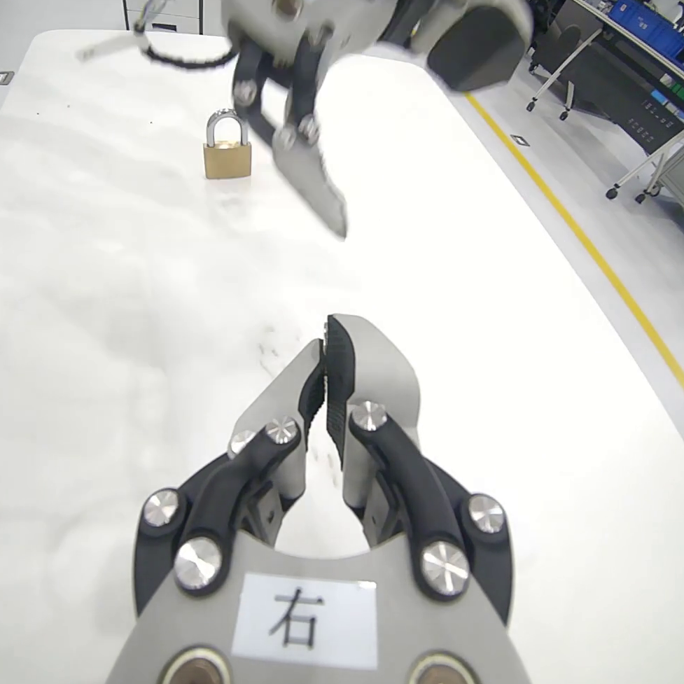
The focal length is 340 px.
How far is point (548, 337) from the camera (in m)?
0.307
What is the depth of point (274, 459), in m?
0.078
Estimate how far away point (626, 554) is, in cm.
21.4
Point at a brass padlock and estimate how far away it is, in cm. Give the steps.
Pixel: (229, 160)
Opposite edges: (205, 143), (249, 143)
Apparent span = 249 - 205 = 44 px
Actual span ~ 4.2 cm
Distance from the camera = focal length * actual span / apparent span = 340 * 4.2 / 44 = 32.5 cm
